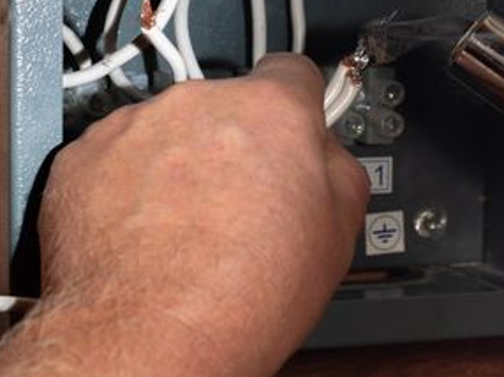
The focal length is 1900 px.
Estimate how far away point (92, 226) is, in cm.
49.8
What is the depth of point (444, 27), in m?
0.57
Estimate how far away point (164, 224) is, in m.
0.49
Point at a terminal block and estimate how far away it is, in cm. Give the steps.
Pixel: (374, 111)
Edge pixels: (360, 143), (393, 71)
Size in the image = √((393 − 360)² + (143 − 71)²) = 79 px
True size ≈ 2.7 cm
Depth = focal length × true size ÷ size in the image = 1900 × 2.7 ÷ 79 = 64.9 cm
